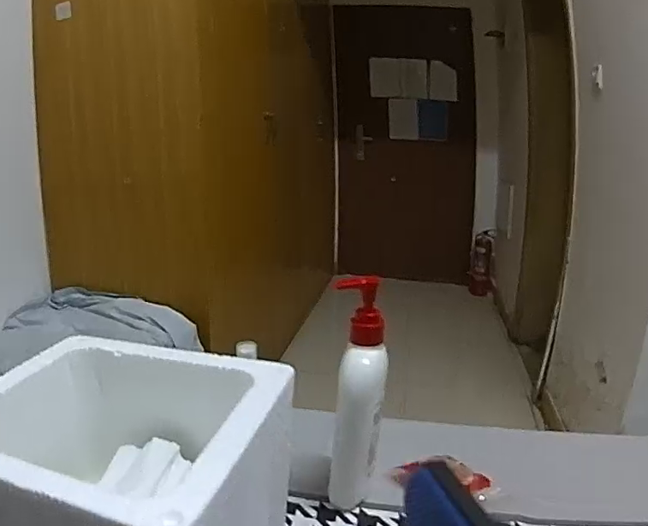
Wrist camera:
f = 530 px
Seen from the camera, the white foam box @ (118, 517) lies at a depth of 18.1 cm.
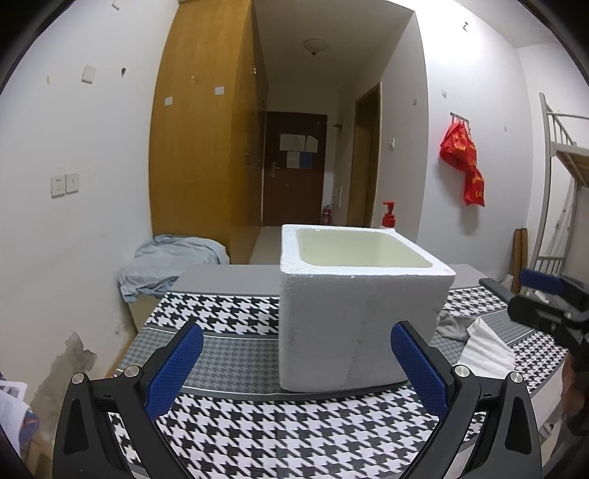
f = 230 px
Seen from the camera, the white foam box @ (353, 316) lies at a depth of 19.6 cm.
